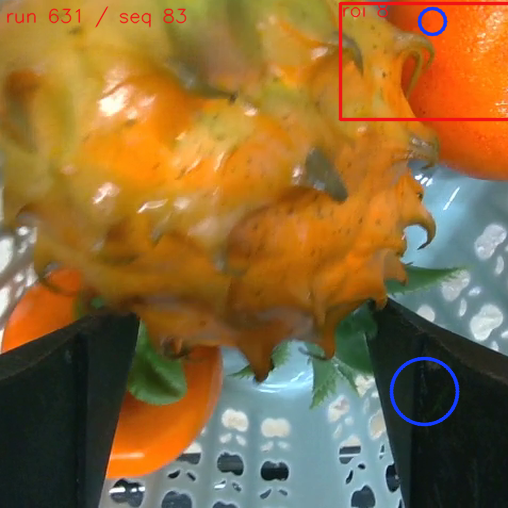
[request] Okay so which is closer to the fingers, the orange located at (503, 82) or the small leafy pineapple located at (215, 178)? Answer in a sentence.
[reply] Go with the small leafy pineapple.
